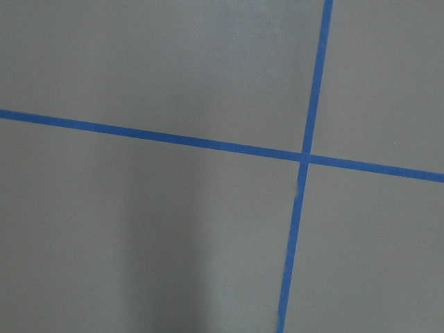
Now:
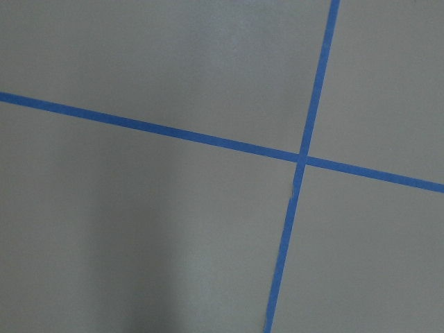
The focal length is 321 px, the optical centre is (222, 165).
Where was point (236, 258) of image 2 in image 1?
[245, 258]
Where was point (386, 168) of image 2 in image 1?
[391, 162]
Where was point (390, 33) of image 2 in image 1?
[387, 28]
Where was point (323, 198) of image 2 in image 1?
[329, 196]
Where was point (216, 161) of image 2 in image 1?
[220, 165]
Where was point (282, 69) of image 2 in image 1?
[279, 71]
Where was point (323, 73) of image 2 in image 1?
[321, 73]
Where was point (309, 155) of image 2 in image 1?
[311, 153]
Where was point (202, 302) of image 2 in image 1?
[215, 302]
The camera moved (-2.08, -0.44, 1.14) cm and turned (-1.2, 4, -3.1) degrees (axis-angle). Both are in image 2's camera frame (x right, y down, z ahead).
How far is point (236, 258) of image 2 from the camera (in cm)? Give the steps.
Same point in image 1: (245, 258)
Lens distortion: small
Without the rotation = (245, 258) rotated by (1.2, -4, 3.1) degrees = (218, 251)
Shift in x = 218 - 236 = -18 px
Pixels from centre = 218 - 222 = -4 px
Depth = (focal length * move right - pixels from centre * move ahead) / shift = (321 * (-2.08) - (-4) * 1.14) / (-18) = (-667.68 - (-4.56)) / (-18) = -663.12 / (-18) = 36.8 cm
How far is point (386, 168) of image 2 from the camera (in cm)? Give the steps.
Same point in image 1: (391, 162)
Lens distortion: small
Without the rotation = (391, 162) rotated by (1.2, -4, 3.1) degrees = (363, 164)
Shift in x = 363 - 386 = -23 px
Pixels from centre = 363 - 222 = 141 px
Depth = (focal length * move right - pixels from centre * move ahead) / shift = (321 * (-2.08) - 141 * 1.14) / (-23) = (-667.68 - 160.74) / (-23) = -828.42 / (-23) = 36.0 cm
